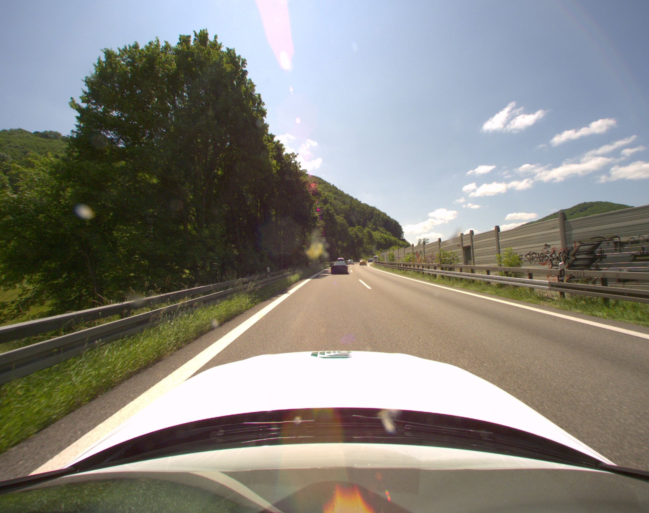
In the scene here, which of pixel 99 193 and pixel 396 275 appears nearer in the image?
pixel 99 193

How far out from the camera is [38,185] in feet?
39.1

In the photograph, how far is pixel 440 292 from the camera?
36.2ft

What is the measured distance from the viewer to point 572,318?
5.98m

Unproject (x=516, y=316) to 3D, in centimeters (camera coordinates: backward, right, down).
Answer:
(-632, 497, 152)

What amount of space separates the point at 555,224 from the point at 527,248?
1.87 meters

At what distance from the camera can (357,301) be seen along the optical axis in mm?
8965

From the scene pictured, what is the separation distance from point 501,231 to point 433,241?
9812 mm

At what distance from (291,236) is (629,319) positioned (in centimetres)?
4017

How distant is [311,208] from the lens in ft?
120

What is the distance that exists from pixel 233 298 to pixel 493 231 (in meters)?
14.6

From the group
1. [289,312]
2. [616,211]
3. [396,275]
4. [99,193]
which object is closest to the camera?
[289,312]

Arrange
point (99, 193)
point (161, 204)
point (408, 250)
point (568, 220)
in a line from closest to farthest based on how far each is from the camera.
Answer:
point (568, 220)
point (99, 193)
point (161, 204)
point (408, 250)

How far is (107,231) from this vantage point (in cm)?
1305

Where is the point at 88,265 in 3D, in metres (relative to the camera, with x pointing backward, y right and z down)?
(-12.69, -11.91, 0.46)

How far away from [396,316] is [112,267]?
591 inches

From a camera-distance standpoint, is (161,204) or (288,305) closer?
(288,305)

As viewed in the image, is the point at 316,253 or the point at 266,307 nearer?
the point at 266,307

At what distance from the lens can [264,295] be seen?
1035cm

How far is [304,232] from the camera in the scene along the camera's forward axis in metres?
50.4

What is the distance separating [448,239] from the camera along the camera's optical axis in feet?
66.4

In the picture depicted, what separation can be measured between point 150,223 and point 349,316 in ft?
56.8

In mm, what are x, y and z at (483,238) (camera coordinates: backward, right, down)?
(-15338, 9948, -1125)
